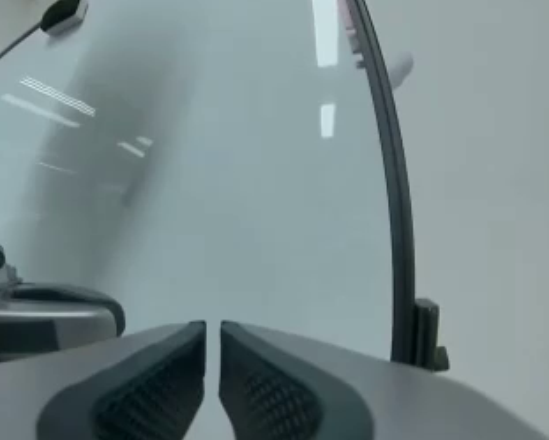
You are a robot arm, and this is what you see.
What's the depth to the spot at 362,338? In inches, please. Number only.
10.1
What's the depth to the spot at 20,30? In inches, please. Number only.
35.8
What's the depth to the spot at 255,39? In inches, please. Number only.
11.1
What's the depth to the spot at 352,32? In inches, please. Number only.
10.2
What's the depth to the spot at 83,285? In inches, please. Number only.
12.7
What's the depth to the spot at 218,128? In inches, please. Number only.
11.4
